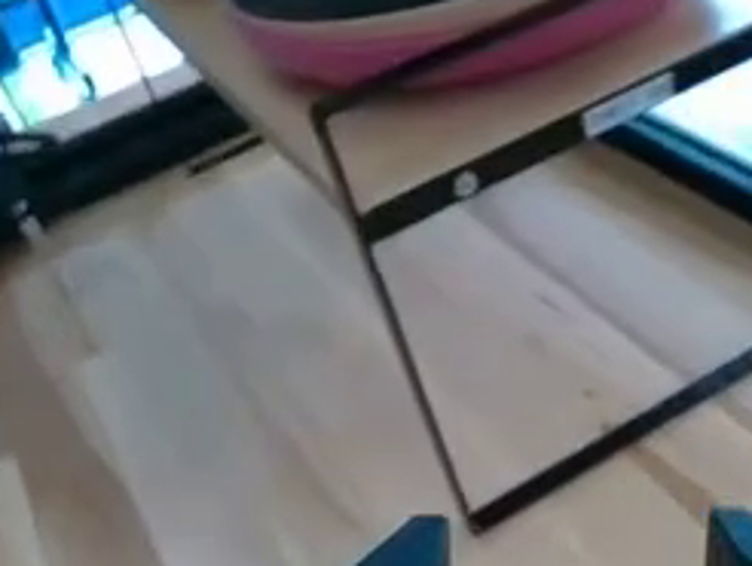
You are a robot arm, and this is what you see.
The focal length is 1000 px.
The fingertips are 209 mm off the tabletop.
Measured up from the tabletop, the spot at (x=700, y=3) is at 151 mm.
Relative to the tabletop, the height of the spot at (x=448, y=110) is 150 mm.
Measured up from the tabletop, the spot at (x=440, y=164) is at 147 mm.
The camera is 296 mm above the tabletop.
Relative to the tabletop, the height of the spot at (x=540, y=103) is 148 mm.
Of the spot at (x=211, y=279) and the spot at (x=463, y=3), the spot at (x=463, y=3) is higher.
